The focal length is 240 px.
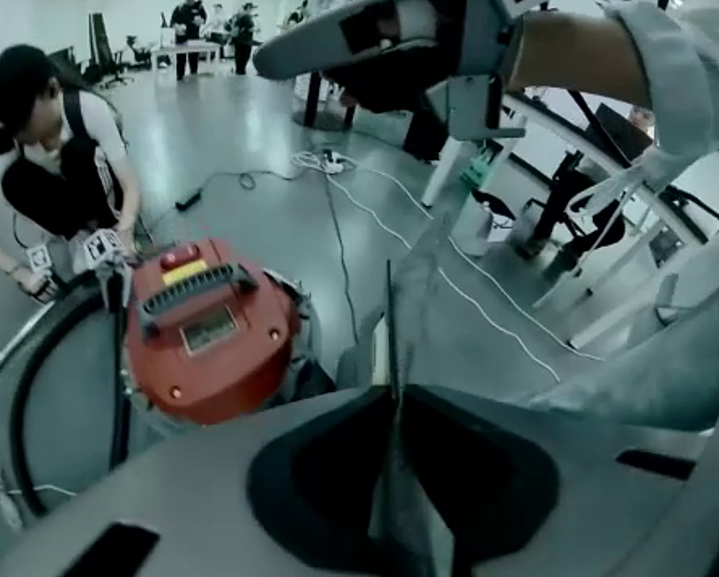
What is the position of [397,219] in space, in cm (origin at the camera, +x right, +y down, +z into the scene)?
(19.6, -36.2, 123.6)

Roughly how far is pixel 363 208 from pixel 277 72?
3.826 ft

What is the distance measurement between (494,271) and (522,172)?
260.9 cm

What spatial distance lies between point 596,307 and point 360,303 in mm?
1554

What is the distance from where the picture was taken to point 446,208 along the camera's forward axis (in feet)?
4.706

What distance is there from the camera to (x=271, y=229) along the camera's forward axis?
39.68 inches

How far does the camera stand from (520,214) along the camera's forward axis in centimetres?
171.0

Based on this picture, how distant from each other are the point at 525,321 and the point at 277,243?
1.140 m

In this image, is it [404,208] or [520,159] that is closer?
[404,208]

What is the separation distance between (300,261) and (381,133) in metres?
1.858

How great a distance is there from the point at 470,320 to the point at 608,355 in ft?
3.018

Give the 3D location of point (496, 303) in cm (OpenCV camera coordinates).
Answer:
(61.6, 7.9, 100.3)

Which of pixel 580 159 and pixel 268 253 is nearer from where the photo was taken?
pixel 268 253

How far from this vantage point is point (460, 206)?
4.922 feet

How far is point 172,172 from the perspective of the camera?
3.632 feet

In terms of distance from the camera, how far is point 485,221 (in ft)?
3.291

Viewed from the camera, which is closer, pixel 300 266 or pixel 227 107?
pixel 300 266

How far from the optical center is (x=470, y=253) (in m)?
1.178

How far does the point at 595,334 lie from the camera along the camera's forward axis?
2.615 feet

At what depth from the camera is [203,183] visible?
109.6cm

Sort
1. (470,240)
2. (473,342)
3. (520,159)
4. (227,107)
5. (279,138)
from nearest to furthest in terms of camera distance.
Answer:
(473,342) → (470,240) → (279,138) → (227,107) → (520,159)

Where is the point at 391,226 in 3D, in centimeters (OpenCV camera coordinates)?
(15.6, -31.4, 119.2)

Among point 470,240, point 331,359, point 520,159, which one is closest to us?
point 331,359
